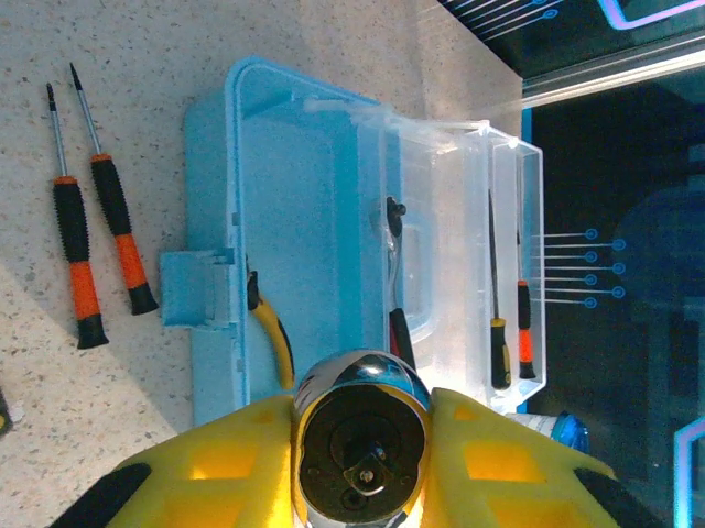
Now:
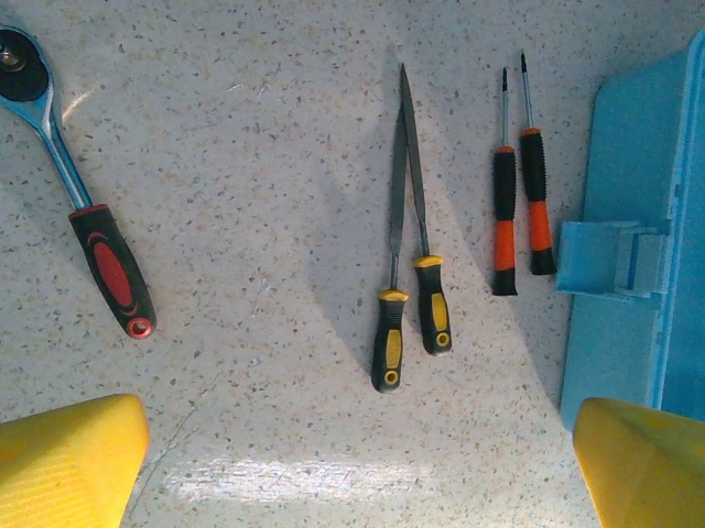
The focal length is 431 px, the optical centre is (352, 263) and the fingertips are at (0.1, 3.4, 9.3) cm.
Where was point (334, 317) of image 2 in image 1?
out of view
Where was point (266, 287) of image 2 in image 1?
out of view
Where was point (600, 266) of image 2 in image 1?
[196, 297]
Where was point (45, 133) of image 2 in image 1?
out of view
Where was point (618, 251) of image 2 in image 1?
[204, 281]
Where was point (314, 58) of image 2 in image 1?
out of view
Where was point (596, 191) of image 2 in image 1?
[192, 218]
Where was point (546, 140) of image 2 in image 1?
[129, 166]
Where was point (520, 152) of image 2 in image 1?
[93, 181]
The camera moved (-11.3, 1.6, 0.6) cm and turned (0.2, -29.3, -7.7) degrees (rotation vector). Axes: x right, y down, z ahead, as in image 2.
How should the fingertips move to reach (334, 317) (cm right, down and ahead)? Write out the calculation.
Same point in image 1: out of view, so can't triangulate
Depth ≈ 25.1 cm
Right of the camera = (x - centre x) · depth / focal length = (334 - 352) · 25.1 / 431 = -1.0 cm
Down from the camera = (y - centre y) · depth / focal length = (317 - 263) · 25.1 / 431 = 3.1 cm
Offset = (right, down, depth) - fingertips = (-1.0, 3.1, 25.1) - (0.1, 3.4, 9.3) = (-1.1, -0.3, 15.8) cm
Would the fingertips close on that exact spot? no
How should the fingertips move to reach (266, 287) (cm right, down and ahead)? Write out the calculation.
Same point in image 1: out of view, so can't triangulate
Depth ≈ 23.8 cm
Right of the camera = (x - centre x) · depth / focal length = (266 - 352) · 23.8 / 431 = -4.7 cm
Down from the camera = (y - centre y) · depth / focal length = (287 - 263) · 23.8 / 431 = 1.3 cm
Offset = (right, down, depth) - fingertips = (-4.7, 1.3, 23.8) - (0.1, 3.4, 9.3) = (-4.8, -2.1, 14.5) cm
Would the fingertips close on that exact spot? no
